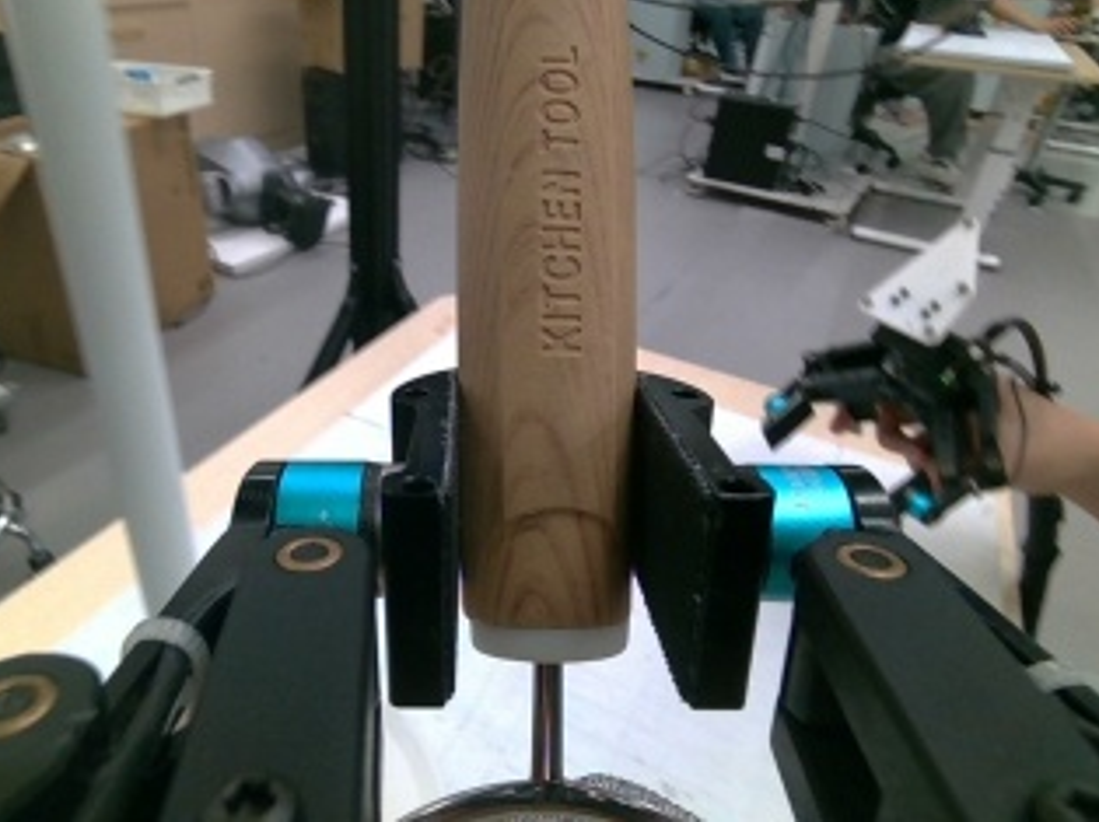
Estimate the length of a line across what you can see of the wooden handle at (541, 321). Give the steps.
True size ~ 2.2 cm
Endpoints: (460, 321), (631, 321)
Size in the image = 631 - 460 = 171 px
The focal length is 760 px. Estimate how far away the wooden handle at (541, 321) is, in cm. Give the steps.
Distance from the camera = focal length * true size / size in the image = 760 * 2.2 / 171 = 9.8 cm
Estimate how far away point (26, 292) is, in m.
1.81
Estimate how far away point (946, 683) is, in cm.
5.6
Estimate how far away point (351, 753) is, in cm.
5.0
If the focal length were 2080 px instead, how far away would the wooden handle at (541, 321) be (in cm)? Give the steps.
Distance from the camera = focal length * true size / size in the image = 2080 * 2.2 / 171 = 26.8 cm
